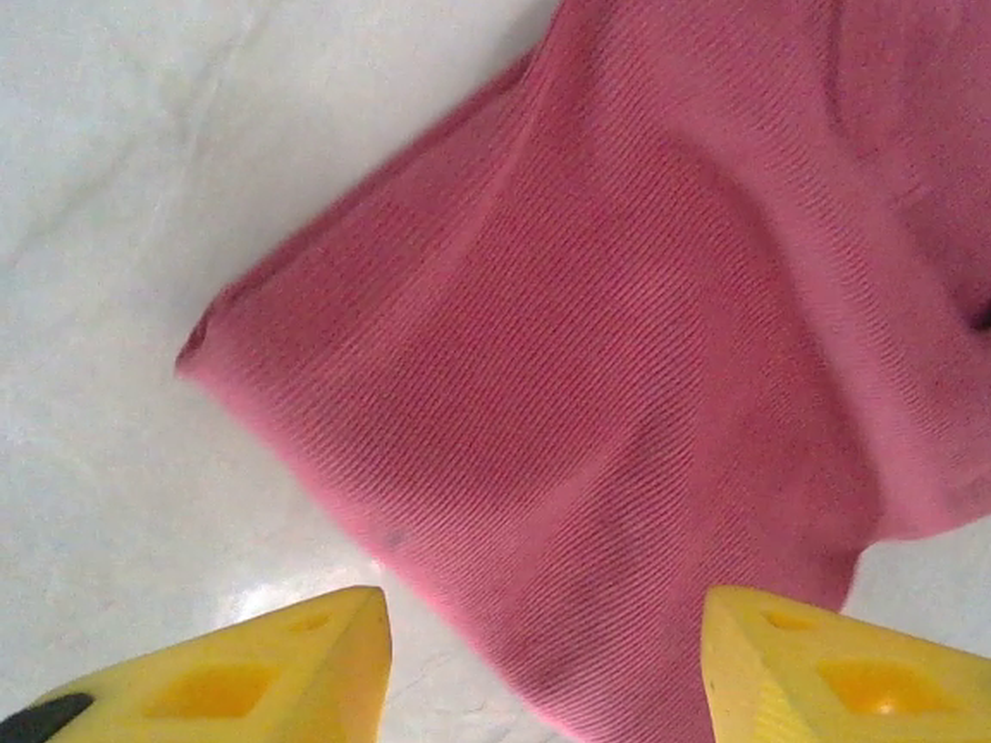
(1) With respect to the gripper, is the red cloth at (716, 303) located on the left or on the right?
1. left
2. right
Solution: 2. right
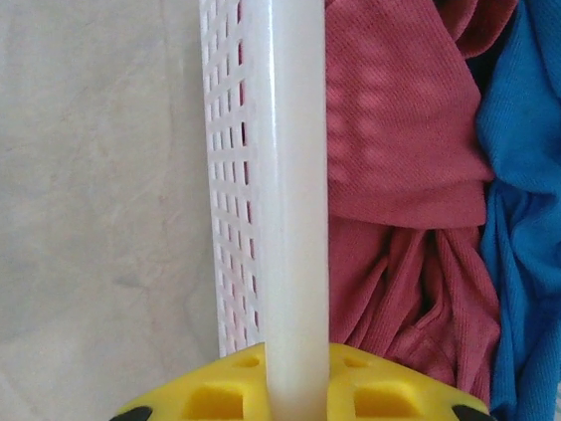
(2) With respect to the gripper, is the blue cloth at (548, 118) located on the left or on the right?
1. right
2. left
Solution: 1. right
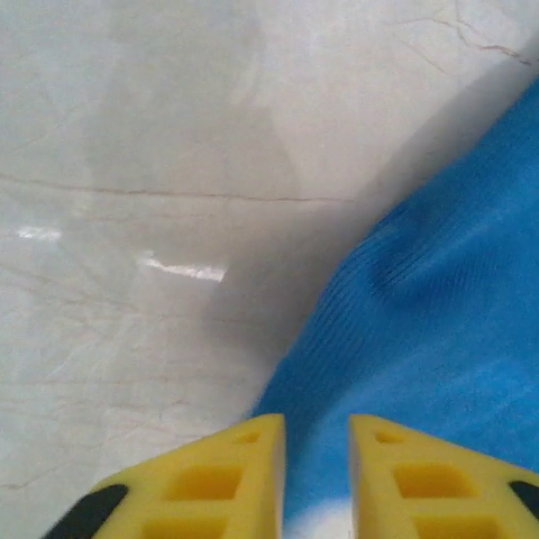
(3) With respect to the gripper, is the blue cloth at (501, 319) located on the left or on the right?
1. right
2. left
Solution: 1. right
